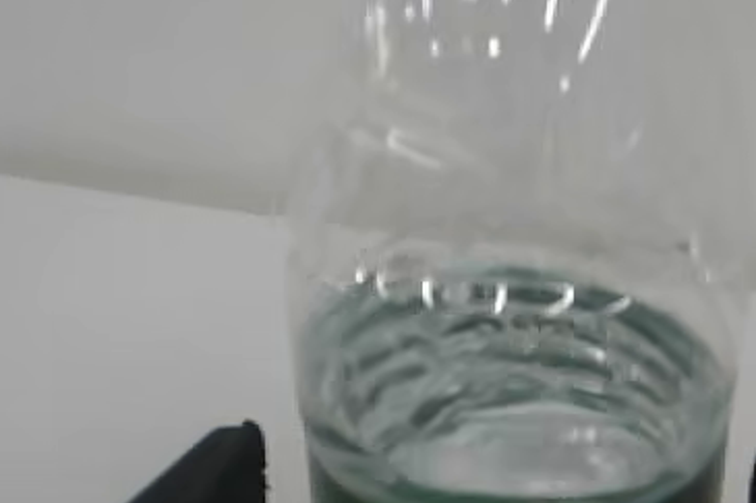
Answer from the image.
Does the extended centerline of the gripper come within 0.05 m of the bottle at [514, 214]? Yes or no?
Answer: no
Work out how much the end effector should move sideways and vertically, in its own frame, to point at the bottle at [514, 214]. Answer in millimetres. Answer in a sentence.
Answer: The in-plane displacement from the gripper axis to the bottle at [514, 214] amounts to 8 mm right and 63 mm down.
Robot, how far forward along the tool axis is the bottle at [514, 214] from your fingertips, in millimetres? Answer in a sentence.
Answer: Measured along the approach axis, the fingertips are short of the bottle at [514, 214] by 225 mm.
